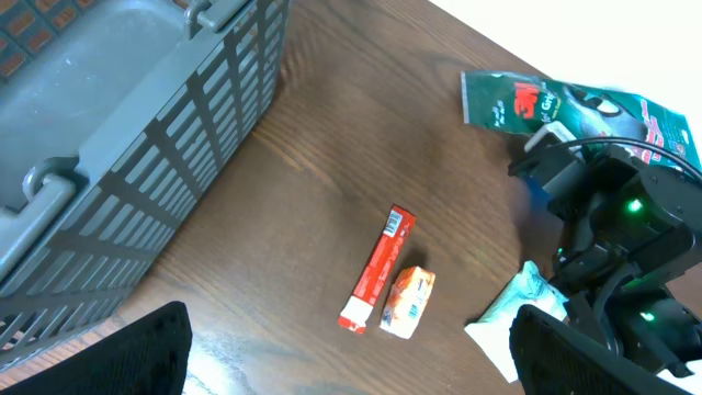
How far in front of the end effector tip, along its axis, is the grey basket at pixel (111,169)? 0.104 m.
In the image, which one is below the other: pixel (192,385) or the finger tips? Pixel (192,385).
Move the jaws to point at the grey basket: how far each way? 0.128 m left, then 0.003 m up.
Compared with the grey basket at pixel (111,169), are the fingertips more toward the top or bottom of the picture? Bottom.
